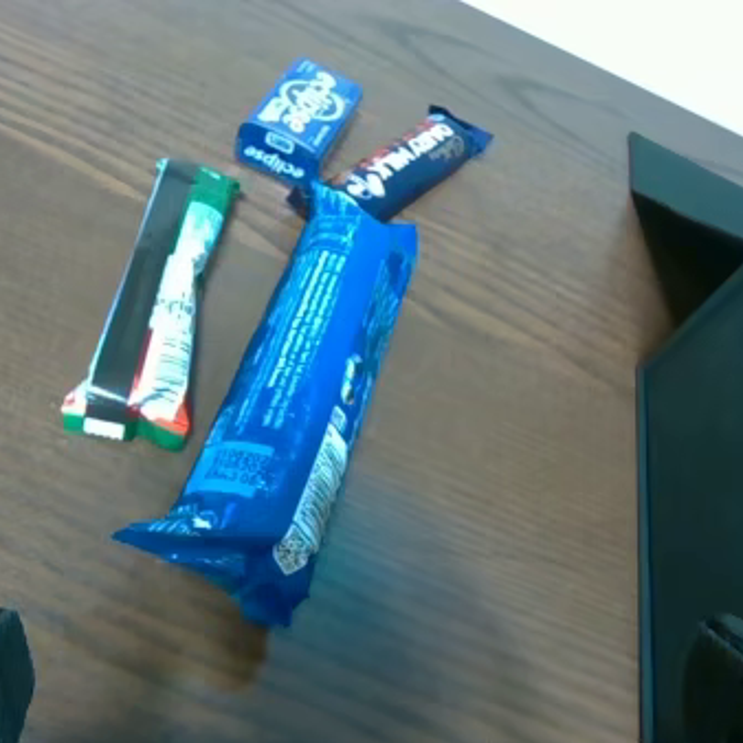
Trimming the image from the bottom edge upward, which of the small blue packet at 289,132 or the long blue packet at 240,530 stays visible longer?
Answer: The small blue packet.
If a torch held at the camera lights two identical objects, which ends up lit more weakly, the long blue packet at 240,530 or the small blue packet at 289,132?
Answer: The small blue packet.
